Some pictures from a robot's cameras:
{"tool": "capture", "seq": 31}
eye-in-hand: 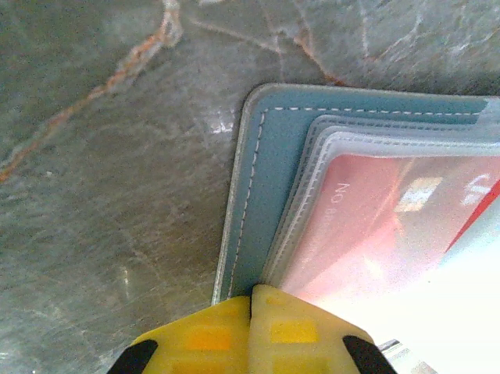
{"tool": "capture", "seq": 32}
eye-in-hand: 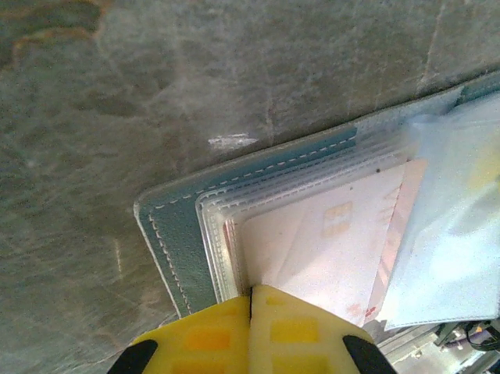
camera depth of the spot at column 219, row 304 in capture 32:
3.1 in
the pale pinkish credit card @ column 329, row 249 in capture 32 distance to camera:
3.7 in
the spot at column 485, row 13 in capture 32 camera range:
3.3 in
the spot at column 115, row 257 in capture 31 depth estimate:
2.5 in
